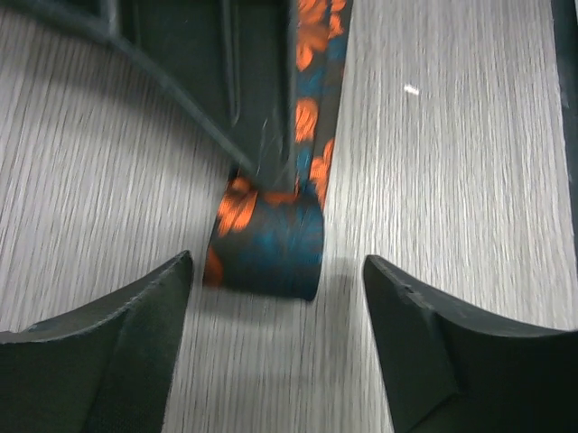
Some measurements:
Ranking the spot at (144, 28) and the spot at (266, 372) by distance from the camera, which comes out farther?
the spot at (266, 372)

Give me the difference in range between the spot at (257, 105) and the spot at (533, 328), the first being farther. [cm]
~5 centimetres

Next, the distance between the spot at (399, 165) and the spot at (266, 372). [cm]
~12 centimetres

